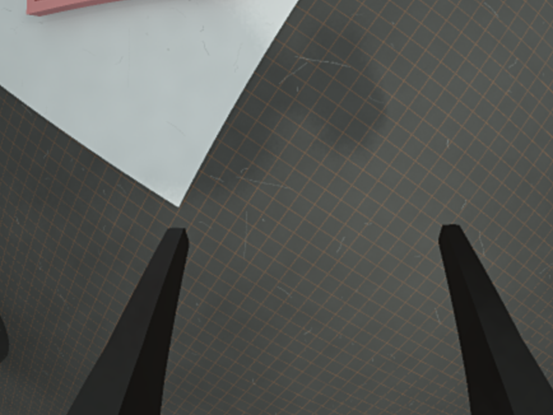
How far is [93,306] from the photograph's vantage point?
235 mm

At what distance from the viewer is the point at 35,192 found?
215 millimetres

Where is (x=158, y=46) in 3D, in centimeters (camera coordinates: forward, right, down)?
(18.2, -5.9, -7.8)

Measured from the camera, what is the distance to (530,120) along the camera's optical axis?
0.568 ft

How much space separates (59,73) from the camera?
0.626ft

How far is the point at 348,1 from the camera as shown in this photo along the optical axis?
167 millimetres

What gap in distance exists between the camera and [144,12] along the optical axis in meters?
0.18

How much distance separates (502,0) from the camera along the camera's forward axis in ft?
0.51

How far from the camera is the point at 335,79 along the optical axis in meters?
0.18

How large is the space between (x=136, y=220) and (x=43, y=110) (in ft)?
0.27

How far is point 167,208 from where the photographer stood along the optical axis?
20.8 centimetres

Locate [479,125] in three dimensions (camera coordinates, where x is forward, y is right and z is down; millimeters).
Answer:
(177, 99, -39)

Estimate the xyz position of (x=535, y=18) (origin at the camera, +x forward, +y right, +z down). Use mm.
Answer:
(156, 129, -93)
